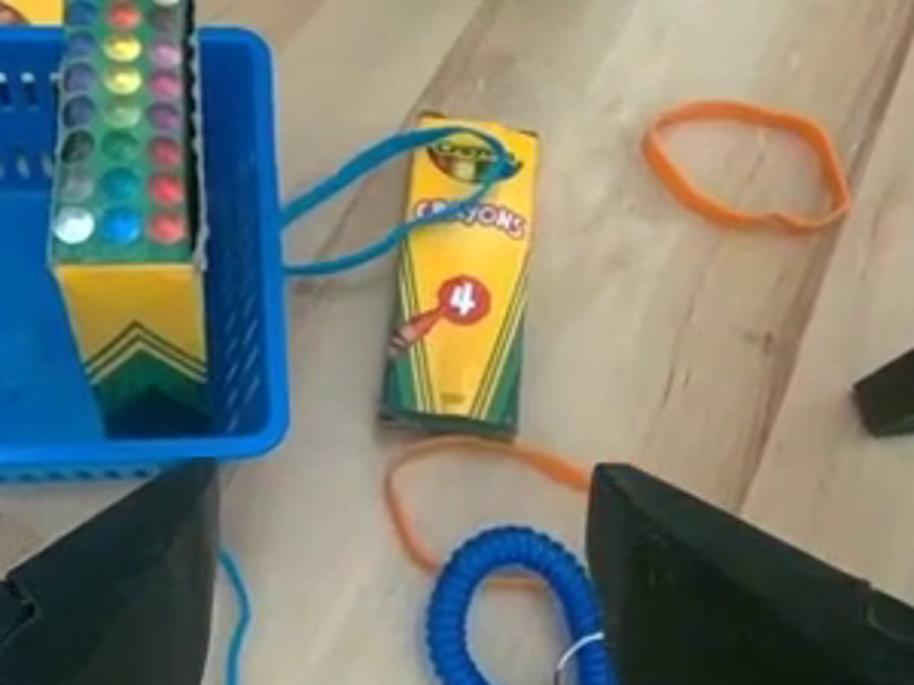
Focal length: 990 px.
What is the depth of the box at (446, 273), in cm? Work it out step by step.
True span ≈ 3.5 cm
Endpoints: (401, 268), (525, 283)
Span in the image = √((525 - 401)² + (283 - 268)²) = 125 px
Distance = focal length · true span / span in the image = 990 · 3.5 / 125 = 27.7 cm
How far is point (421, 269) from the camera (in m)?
0.277
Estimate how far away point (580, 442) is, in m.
0.275
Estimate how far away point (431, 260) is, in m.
0.279
